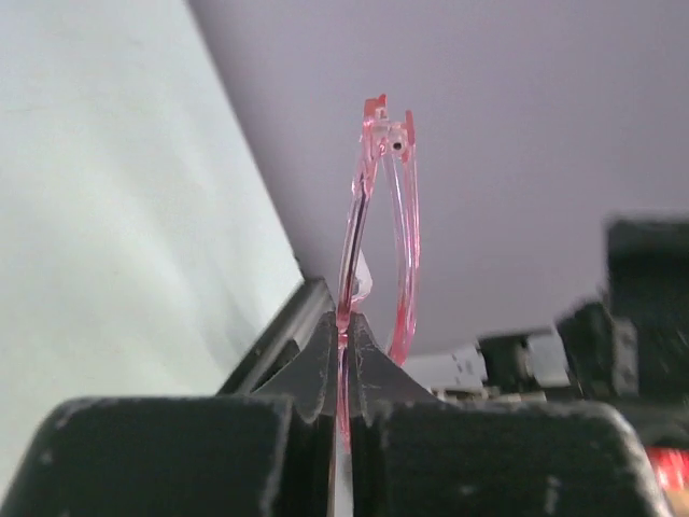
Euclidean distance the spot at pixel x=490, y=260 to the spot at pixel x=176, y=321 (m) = 0.58
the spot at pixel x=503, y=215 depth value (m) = 0.78
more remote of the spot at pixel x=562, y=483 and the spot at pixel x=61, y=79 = spot at pixel x=61, y=79
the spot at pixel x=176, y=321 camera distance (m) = 0.54
